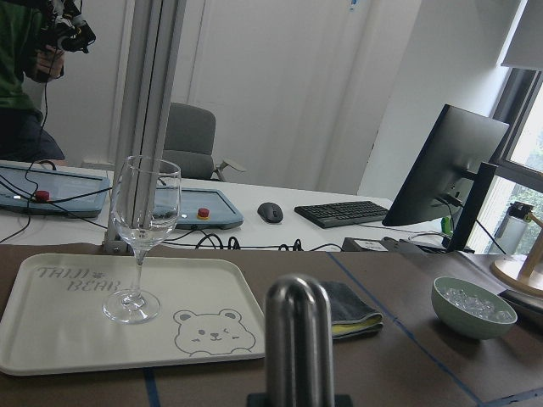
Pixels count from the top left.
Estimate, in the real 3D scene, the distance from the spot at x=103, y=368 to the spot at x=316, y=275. approximately 16.1 inches
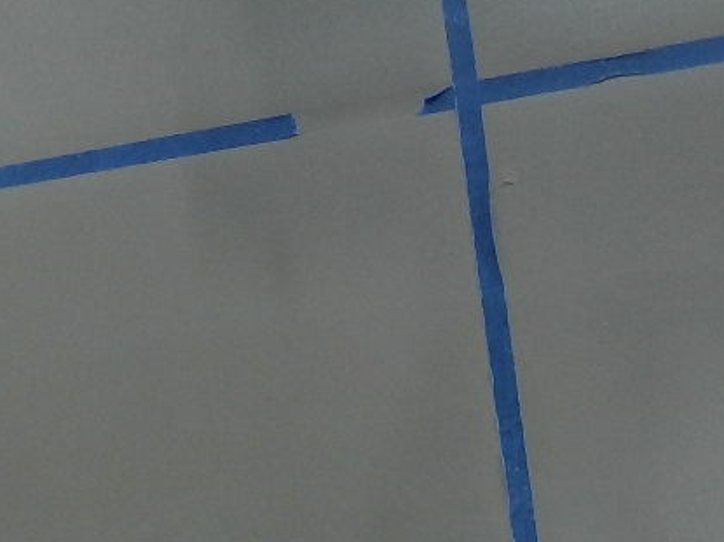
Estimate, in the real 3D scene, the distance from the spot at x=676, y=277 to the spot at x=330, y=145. approximately 5.8 inches
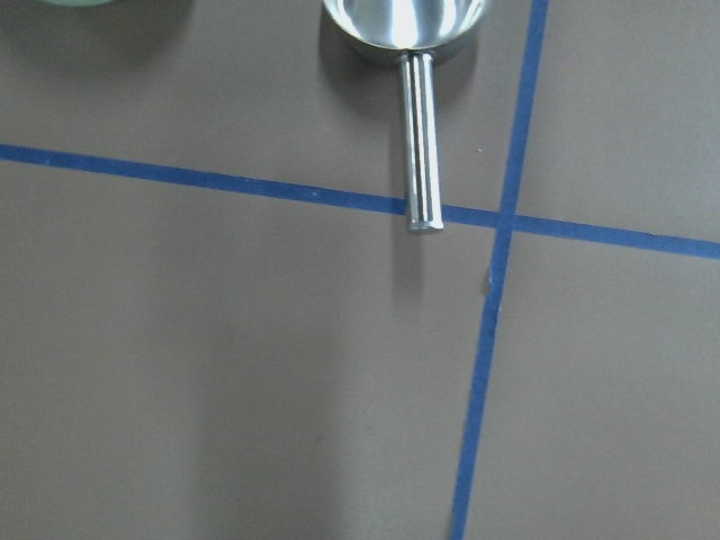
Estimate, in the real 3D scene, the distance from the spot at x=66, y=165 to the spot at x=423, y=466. approximately 11.5 inches
